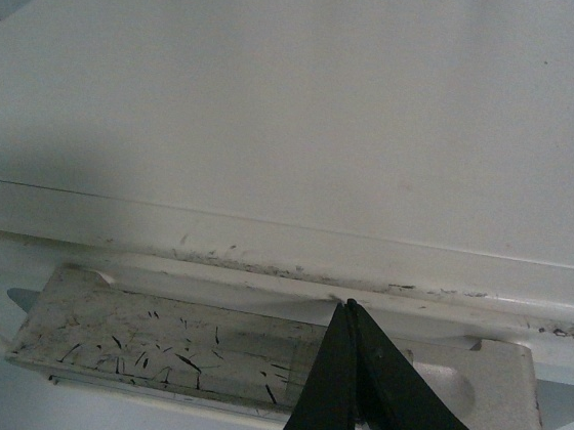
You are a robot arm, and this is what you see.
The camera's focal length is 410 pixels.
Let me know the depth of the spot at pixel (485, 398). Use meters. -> 0.094
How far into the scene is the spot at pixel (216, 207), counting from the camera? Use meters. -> 0.111
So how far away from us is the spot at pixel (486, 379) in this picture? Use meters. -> 0.096
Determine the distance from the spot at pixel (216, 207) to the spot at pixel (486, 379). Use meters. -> 0.081
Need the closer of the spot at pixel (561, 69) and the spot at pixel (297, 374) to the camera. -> spot at pixel (297, 374)
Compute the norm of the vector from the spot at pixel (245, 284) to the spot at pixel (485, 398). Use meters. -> 0.063
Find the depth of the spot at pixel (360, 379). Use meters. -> 0.082
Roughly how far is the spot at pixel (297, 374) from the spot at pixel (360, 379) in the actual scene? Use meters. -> 0.021
